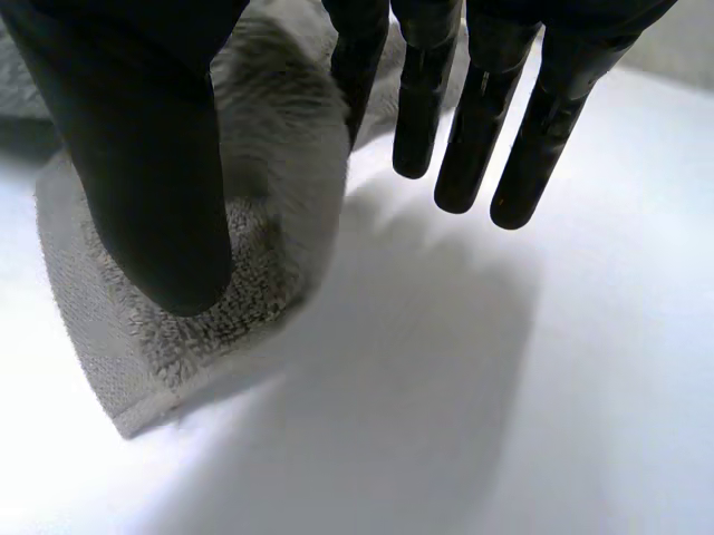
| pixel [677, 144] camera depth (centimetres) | 43.4 |
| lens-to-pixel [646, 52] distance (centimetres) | 53.4 |
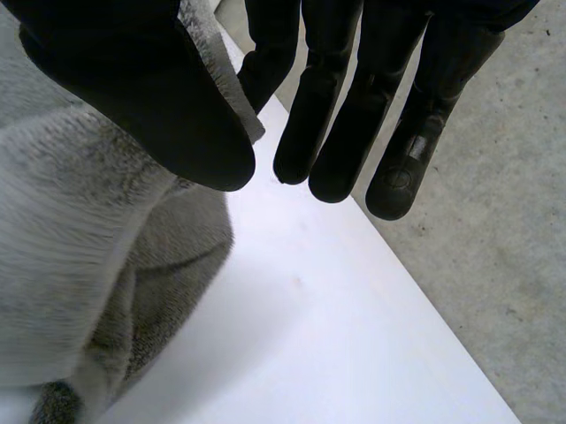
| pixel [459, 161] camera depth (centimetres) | 63.4 |
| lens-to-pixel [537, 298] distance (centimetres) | 57.9 |
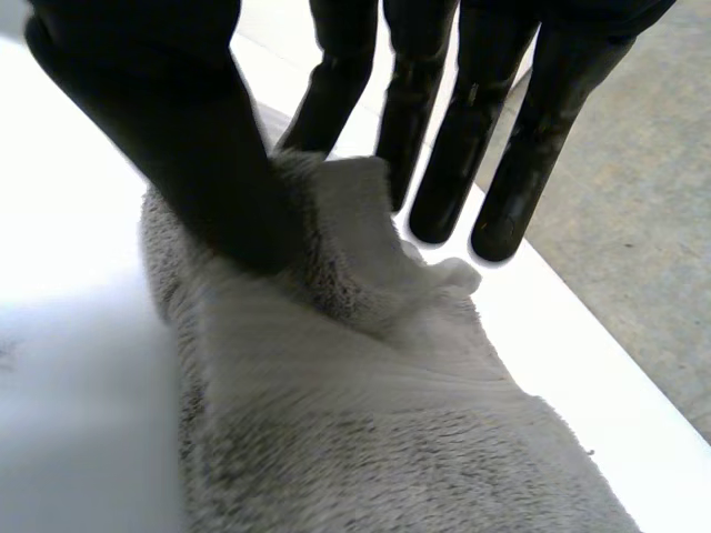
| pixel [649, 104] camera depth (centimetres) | 63.4 |
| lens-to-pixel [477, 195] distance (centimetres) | 74.0 |
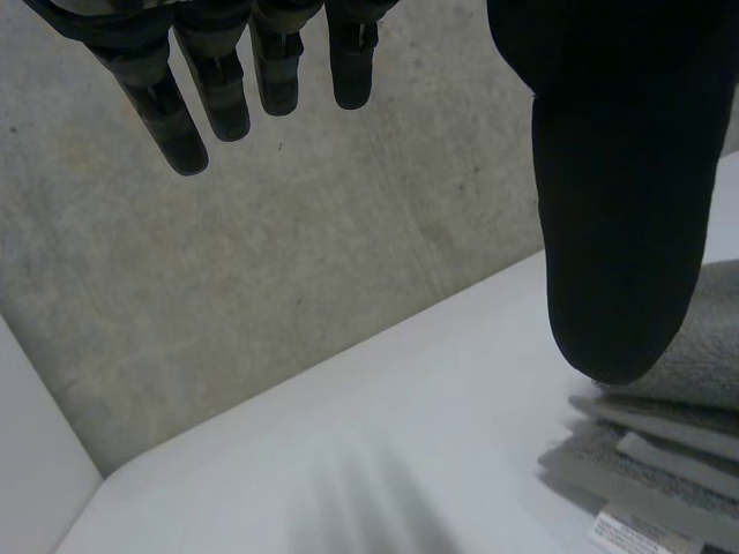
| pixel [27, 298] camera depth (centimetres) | 60.5 |
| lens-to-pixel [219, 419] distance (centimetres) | 64.9 |
